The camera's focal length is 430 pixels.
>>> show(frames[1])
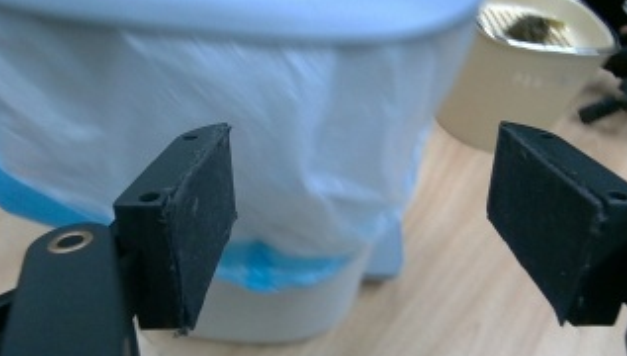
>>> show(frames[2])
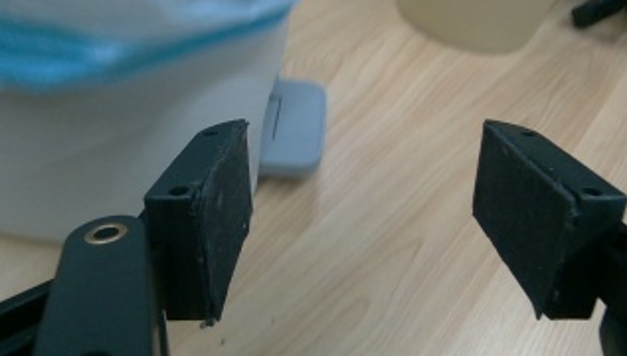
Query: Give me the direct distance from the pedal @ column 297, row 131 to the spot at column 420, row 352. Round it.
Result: Just about 13 centimetres.
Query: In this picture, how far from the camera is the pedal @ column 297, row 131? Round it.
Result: Maybe 24 centimetres.
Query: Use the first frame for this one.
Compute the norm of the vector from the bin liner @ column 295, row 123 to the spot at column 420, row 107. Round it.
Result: It comes to 5 centimetres.
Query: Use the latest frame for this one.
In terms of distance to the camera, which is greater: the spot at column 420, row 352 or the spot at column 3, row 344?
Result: My answer is the spot at column 420, row 352.
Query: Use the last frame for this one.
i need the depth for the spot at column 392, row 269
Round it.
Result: The depth is 23 centimetres.
